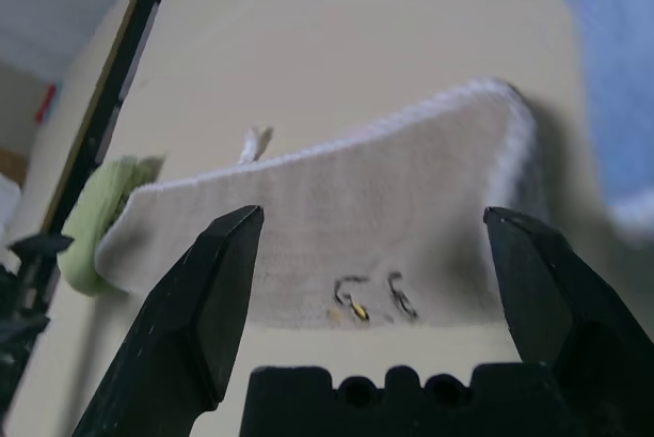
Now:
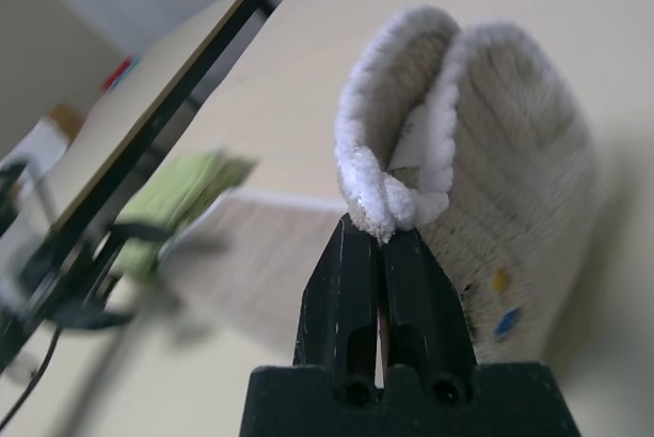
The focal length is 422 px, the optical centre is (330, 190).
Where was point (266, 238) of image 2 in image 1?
[170, 220]
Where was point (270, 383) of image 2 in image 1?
on the gripper
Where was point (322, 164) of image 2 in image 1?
[201, 143]
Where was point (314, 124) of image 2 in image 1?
[195, 109]
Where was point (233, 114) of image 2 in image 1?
[140, 117]
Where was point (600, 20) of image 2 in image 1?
out of view
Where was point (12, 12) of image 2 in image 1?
out of view
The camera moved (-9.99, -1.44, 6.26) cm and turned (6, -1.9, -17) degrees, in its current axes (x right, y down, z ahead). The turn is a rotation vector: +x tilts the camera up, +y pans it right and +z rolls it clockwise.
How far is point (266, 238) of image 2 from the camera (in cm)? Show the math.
Same point in image 1: (170, 220)
Lens distortion: small
Without the rotation = (170, 220) rotated by (-6, 1.9, 17) degrees = (176, 217)
Parallax in x = 176 - 266 = -90 px
Pixels from centre = 176 - 330 = -154 px
Depth = (focal length × move right - pixels from centre × move ahead) / parallax = (422 × (-9.99) - (-154) × 6.26) / (-90) = (-4215.78 - (-964.04)) / (-90) = -3251.74 / (-90) = 36.1 cm
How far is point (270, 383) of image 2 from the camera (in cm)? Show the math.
Same point in image 1: it moves with the camera, so can't triangulate
Estimated depth ≈ 6.5 cm
